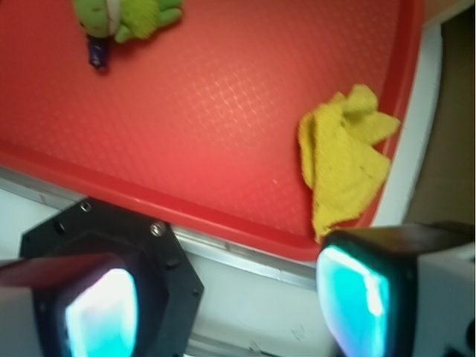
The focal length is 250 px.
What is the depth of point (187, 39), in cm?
20.8
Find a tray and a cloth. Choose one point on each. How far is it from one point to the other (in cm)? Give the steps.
Tray: pixel (223, 111), depth ≈ 21.4 cm
Cloth: pixel (342, 161), depth ≈ 20.3 cm
Offset in the image plane ≈ 10.9 cm
Depth offset = 21.4 − 20.3 = 1.1 cm
Distance = √(offset in the image plane² + depth offset²) = √(10.9² + 1.1²) = 11.0 cm
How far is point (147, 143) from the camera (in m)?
0.212
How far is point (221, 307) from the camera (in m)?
0.230
